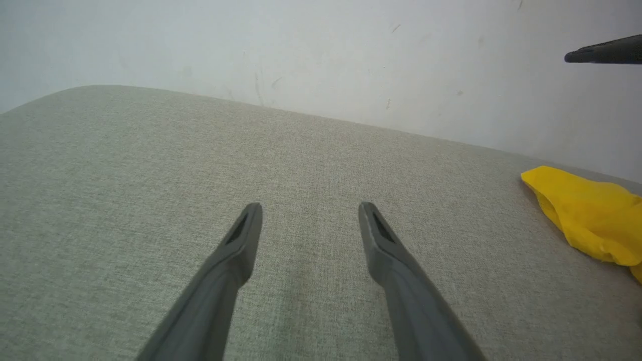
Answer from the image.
> Which is further into the scene, pixel (308, 45) or pixel (506, 217)?
pixel (308, 45)
> Find a pale wall and give the pixel. Don't guess: give 'absent' if it isn't shown.
(301, 50)
> What's the distance to pixel (54, 165) from the camera position (m)? Just the number.
0.202
